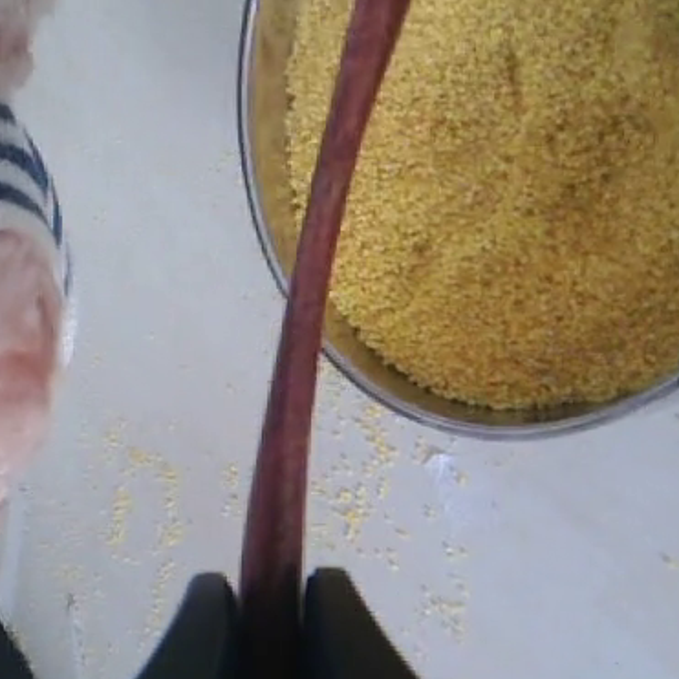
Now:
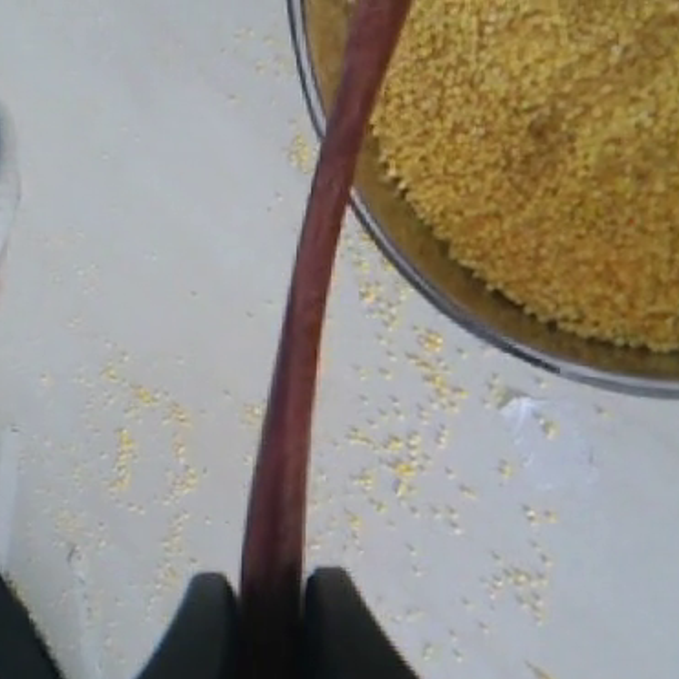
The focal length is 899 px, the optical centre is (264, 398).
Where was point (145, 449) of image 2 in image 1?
[138, 505]
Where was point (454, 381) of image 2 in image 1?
[389, 441]
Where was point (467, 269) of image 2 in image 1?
[371, 349]
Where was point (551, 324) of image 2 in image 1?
[427, 389]
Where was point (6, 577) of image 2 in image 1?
[8, 628]
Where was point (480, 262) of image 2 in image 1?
[379, 344]
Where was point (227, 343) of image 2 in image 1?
[209, 410]
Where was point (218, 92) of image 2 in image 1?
[203, 201]
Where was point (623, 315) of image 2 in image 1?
[473, 383]
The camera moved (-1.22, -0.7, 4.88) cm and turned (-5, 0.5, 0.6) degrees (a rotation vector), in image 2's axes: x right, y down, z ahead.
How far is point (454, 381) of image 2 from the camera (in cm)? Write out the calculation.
Same point in image 1: (389, 441)
Lens distortion: small
Corrected for the turn = (389, 441) rotated by (5, -0.5, -0.6) degrees = (381, 361)
Disparity in x = 381 - 454 = -73 px
Pixels from centre = 381 - 264 = 117 px
Depth = (focal length × move right - pixels from centre × move ahead) / disparity = (899 × (-1.22) - 117 × 4.88) / (-73) = (-1096.78 - 570.96) / (-73) = -1667.74 / (-73) = 22.8 cm
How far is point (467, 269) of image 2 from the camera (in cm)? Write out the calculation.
Same point in image 1: (371, 349)
Lens distortion: small
Corrected for the turn = (371, 349) rotated by (5, -0.5, -0.6) degrees = (363, 269)
Disparity in x = 363 - 467 = -104 px
Pixels from centre = 363 - 264 = 99 px
Depth = (focal length × move right - pixels from centre × move ahead) / disparity = (899 × (-1.22) - 99 × 4.88) / (-104) = (-1096.78 - 483.12) / (-104) = -1579.9 / (-104) = 15.2 cm
